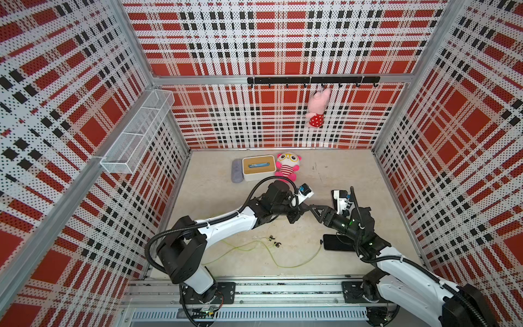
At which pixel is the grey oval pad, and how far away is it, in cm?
(237, 176), 107.3 cm
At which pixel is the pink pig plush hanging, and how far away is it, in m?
(315, 118), 0.994 m
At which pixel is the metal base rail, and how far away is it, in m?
(281, 300), 0.744 m
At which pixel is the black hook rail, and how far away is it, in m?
(323, 80), 0.890 m
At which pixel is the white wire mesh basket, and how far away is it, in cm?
(123, 156), 69.6 cm
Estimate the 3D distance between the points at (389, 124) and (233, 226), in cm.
101.6
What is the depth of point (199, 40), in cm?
80.5
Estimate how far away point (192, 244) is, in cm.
43.5
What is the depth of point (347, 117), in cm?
111.6
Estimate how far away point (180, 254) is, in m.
0.443
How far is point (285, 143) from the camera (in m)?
1.266
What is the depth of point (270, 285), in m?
0.776
